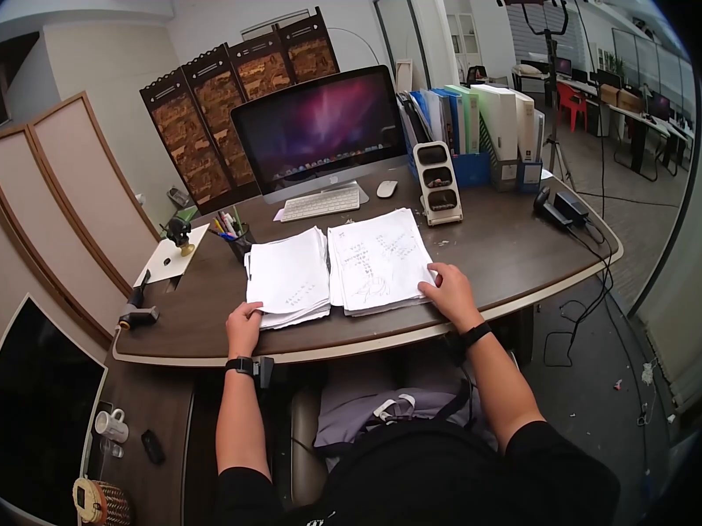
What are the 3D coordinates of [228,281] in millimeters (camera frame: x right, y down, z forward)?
(-381, 61, 784)

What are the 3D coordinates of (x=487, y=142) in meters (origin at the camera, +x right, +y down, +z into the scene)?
(0.472, -0.398, 0.767)

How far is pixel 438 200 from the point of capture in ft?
2.574

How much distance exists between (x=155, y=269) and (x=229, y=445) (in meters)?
0.875

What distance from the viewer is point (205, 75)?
181.8cm

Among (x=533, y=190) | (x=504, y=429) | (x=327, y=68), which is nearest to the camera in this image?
(x=504, y=429)

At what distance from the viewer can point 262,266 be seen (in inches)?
28.37

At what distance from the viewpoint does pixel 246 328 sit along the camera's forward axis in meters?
0.539

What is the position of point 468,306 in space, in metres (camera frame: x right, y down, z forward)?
(0.224, 0.082, 0.478)

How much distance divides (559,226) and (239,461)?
93.9 cm

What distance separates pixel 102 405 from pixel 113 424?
0.183 metres

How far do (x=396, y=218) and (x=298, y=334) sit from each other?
0.421m

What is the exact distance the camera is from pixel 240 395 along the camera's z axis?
425 mm

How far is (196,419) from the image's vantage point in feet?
1.838

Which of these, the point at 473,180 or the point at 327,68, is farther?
the point at 327,68

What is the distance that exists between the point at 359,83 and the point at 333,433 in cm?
98.3

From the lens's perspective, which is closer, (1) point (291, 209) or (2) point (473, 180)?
(2) point (473, 180)

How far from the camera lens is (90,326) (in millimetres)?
785

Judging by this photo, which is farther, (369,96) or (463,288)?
(369,96)

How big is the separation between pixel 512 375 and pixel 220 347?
0.624m

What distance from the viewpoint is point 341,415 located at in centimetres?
57.4

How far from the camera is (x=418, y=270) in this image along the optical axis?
23.99 inches

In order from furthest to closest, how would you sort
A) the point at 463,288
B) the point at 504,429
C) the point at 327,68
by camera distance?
the point at 327,68
the point at 463,288
the point at 504,429
